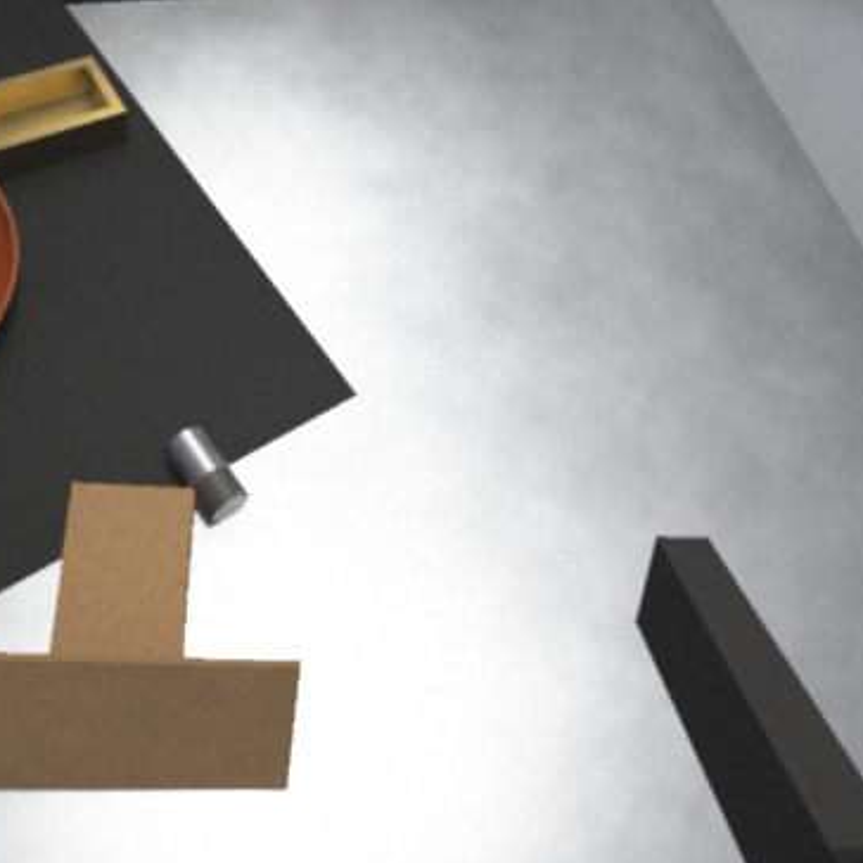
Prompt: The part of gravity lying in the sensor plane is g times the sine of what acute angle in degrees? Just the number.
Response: 30

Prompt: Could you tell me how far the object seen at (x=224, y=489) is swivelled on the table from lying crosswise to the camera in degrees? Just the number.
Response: 51

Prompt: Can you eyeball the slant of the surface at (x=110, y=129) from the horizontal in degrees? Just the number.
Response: 89

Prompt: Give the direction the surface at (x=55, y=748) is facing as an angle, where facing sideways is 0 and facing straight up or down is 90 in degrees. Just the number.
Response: 38

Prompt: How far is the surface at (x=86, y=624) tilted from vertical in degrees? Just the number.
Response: 90

